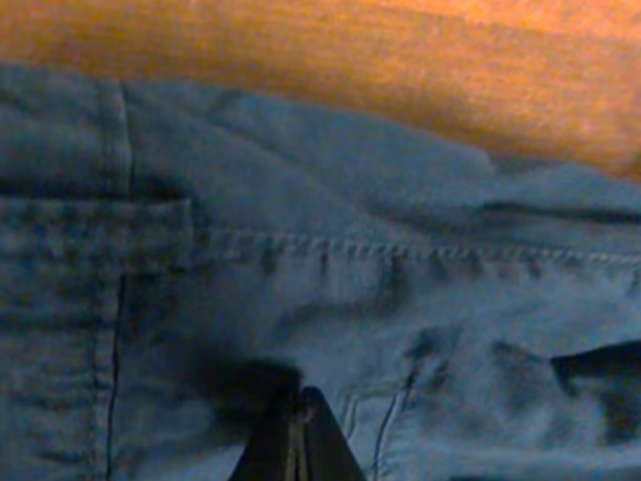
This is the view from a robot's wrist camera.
Along the viewing direction, how far away is point 357,54 in cm? Answer: 14.7
Along the viewing direction, how far away is point 394,374 in cm? Answer: 14.6
Along the viewing direction, how far away is point 451,72 in cm? Answer: 15.4
Along the viewing direction, how far away is point 403,211 in cm? Answer: 15.0
Along the viewing direction, how far away is point 436,337 in cm? Answer: 14.9
